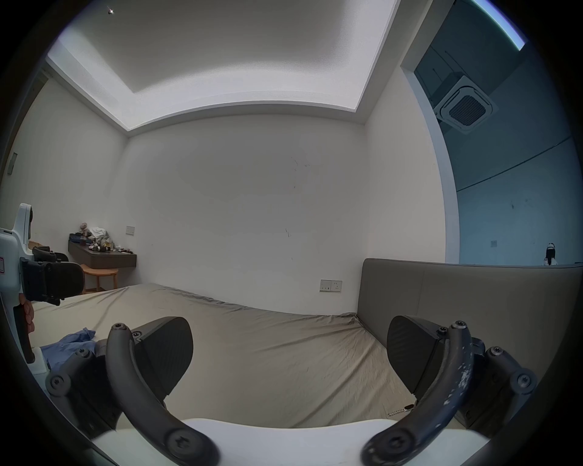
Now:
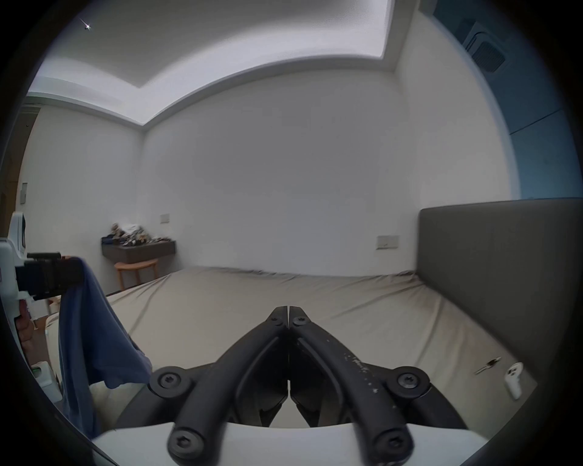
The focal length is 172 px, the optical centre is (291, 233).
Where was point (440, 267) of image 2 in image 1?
[375, 313]
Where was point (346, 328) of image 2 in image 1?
[272, 361]
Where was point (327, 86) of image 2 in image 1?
[299, 131]
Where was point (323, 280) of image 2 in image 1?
[266, 315]
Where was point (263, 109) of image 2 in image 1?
[236, 145]
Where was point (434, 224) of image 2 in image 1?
[375, 274]
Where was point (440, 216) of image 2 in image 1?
[380, 268]
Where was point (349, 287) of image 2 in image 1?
[288, 324]
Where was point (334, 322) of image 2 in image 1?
[263, 354]
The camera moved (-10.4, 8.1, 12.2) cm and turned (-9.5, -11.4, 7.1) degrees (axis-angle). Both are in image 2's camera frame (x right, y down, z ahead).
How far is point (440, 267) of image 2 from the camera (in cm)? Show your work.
In image 1: (375, 313)
Lens distortion: too large to triangulate
Estimated depth: about 74.0 cm
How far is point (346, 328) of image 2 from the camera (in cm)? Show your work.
In image 1: (272, 361)
Lens distortion: too large to triangulate
Estimated depth: about 59.5 cm
